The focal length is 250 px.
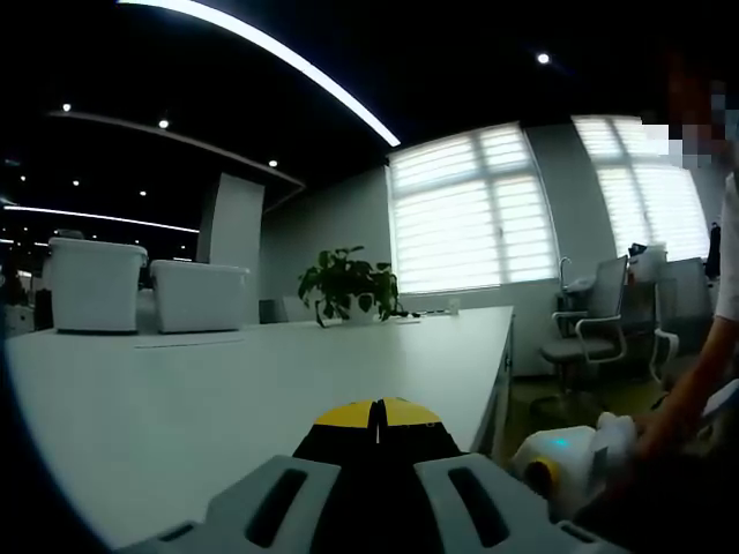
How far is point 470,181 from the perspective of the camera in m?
2.466

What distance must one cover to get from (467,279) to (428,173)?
1392 millimetres

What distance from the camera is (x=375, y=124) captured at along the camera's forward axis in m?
2.167

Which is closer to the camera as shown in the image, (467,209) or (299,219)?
(467,209)

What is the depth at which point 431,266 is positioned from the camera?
105.95 inches

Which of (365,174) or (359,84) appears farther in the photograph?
(365,174)

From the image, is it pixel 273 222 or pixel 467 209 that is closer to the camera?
pixel 467 209

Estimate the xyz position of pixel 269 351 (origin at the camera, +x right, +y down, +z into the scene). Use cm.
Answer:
(-21.1, 13.5, 42.7)

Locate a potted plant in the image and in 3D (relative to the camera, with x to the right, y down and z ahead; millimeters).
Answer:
(346, 283), at (-124, 4, 971)

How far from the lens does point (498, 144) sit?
2269 millimetres

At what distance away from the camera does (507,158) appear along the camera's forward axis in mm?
2218

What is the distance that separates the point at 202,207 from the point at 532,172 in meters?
4.559

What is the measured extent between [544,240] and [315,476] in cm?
263.2

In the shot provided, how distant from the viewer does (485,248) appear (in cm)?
236.1

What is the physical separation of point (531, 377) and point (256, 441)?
2559 millimetres

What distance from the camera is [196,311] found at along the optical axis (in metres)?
0.667

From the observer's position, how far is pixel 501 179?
2265 millimetres

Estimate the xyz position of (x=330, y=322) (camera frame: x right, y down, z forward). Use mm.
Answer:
(-207, 177, 1043)
